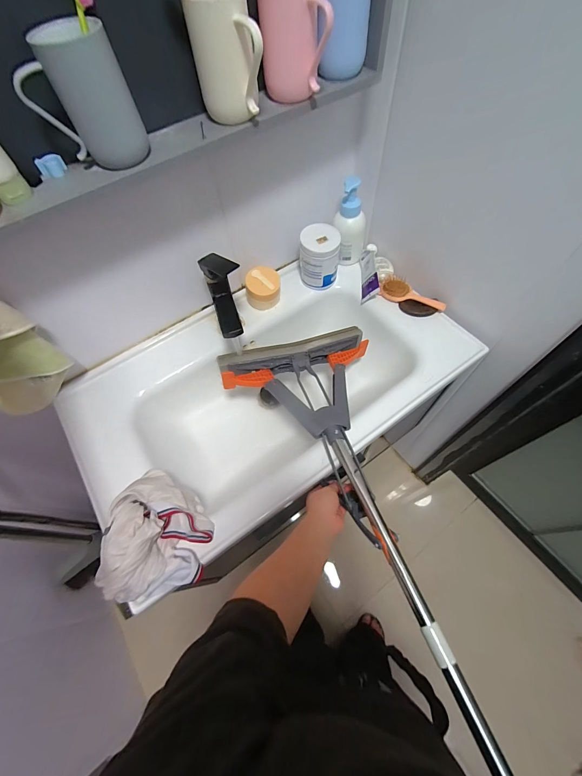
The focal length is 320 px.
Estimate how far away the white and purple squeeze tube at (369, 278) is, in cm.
77.5
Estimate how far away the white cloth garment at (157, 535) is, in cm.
49.0
